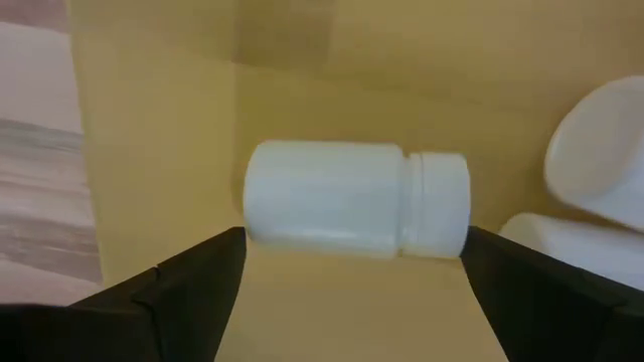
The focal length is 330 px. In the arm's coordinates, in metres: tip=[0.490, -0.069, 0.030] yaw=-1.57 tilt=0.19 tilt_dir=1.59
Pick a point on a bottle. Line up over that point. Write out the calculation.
Bottle: at (358, 212)
Going straight down, the gripper lands at: (363, 195)
Gap right in the picture ≈ 0.003 m
Gap up in the picture ≈ 0.021 m (measured parallel to the ground, though from here the point appears below the landing spot)
Picture right, in the arm's axes = (cos(yaw), sin(yaw)) = (cos(-1.57), sin(-1.57)) = (0.001, -1.000)
Picture up, in the arm's axes = (-sin(yaw), cos(yaw)) = (1.000, 0.001)
Move = gap right × picture right + gap up × picture up = 0.003 × (0.001, -1.000) + 0.021 × (1.000, 0.001) = (0.021, -0.003) m
New position = tip + move = (0.490, -0.069) + (0.021, -0.003) = (0.511, -0.072) m
Length of the move = √(0.021² + (-0.003)²) = 0.021 m
Lined up before the move (within 0.02 m)? 0.021 ≥ 0.02, so no
